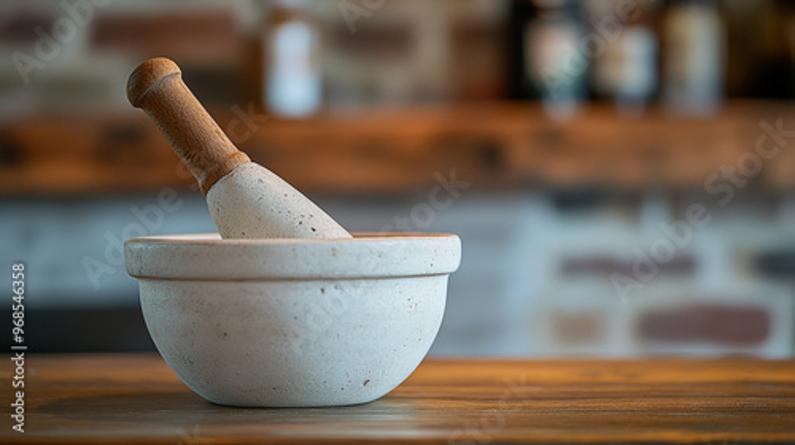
the mortar and pestle located at 277,278 distance from lens:
63.7 centimeters
pixel 377,332 → the mortar rim located at 290,258 length:
5.1 centimeters
camera-to-mortar rim located at 290,258 distance:
63.6 centimeters
pixel 377,332 distance to camera:
65.4 centimeters
camera range to pixel 379,277:
64.7 centimeters
